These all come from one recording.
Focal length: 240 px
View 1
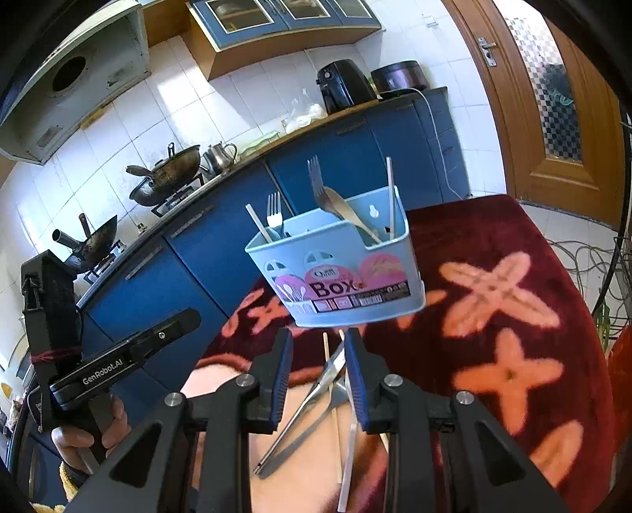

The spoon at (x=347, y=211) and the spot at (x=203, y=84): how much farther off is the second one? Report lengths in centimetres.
57.7 cm

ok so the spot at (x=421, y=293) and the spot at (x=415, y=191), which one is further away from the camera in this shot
the spot at (x=415, y=191)

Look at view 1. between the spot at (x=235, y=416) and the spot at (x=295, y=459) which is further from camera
the spot at (x=295, y=459)

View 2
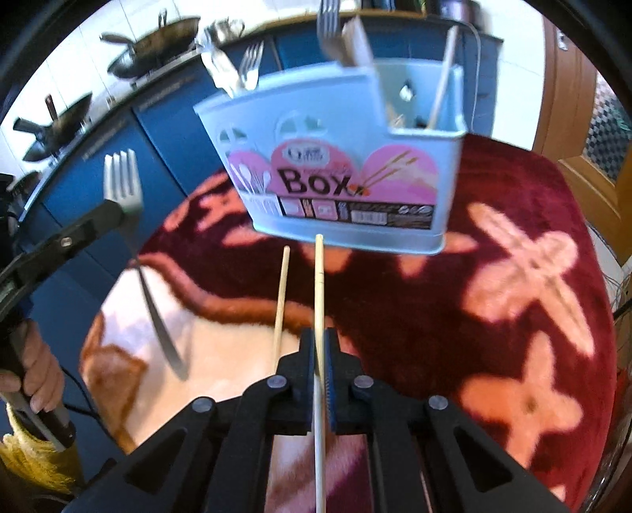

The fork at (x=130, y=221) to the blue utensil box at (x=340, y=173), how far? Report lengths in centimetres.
13.7 cm

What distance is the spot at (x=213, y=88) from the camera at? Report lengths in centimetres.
41.9 cm

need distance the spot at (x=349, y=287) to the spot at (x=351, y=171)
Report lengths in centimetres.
8.2 cm

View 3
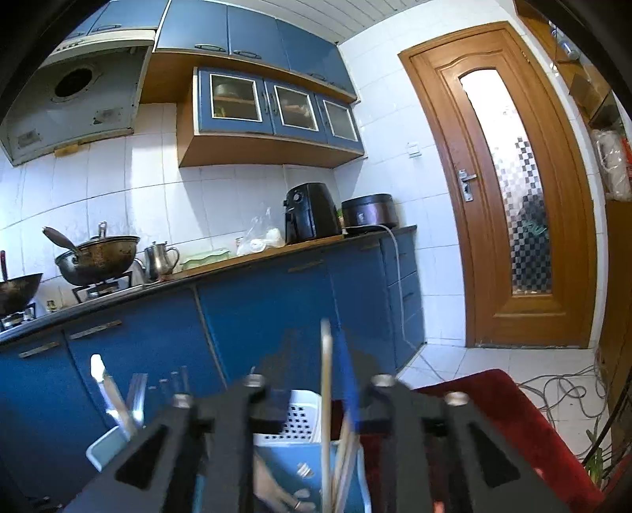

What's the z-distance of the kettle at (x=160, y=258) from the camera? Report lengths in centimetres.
81.3 cm

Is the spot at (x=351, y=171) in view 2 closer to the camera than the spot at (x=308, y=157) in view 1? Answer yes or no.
yes

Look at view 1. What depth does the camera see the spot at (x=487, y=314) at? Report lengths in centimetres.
21.4 cm

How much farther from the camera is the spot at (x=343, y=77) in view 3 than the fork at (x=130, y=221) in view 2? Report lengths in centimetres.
113.3 cm

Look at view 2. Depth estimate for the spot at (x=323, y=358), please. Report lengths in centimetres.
10.5 cm

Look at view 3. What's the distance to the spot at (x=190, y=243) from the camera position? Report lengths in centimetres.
100.7 cm

